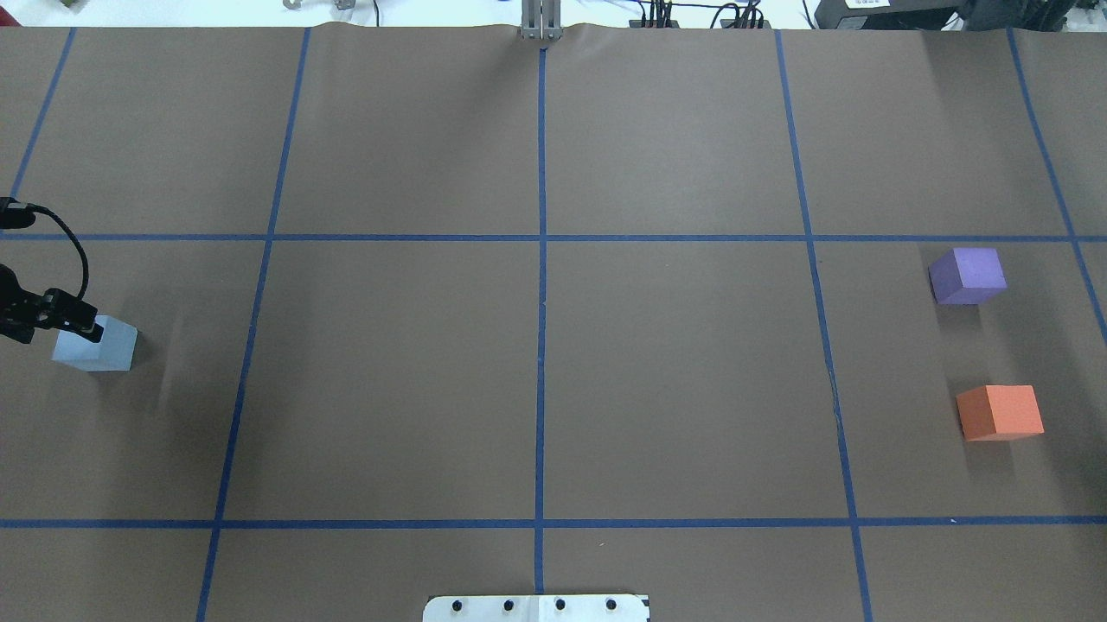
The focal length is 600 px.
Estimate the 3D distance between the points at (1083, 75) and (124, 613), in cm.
162.1
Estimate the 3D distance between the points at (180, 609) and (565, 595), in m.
0.454
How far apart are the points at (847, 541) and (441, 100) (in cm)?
87.0
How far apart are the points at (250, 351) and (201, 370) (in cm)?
6.8
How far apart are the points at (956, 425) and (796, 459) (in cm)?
22.5
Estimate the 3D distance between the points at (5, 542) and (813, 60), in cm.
134.2
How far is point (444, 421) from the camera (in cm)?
80.4
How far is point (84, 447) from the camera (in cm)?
78.3
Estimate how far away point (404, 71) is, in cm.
101.2
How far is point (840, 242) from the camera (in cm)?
90.2
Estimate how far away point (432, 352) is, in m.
0.833
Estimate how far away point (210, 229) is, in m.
0.897
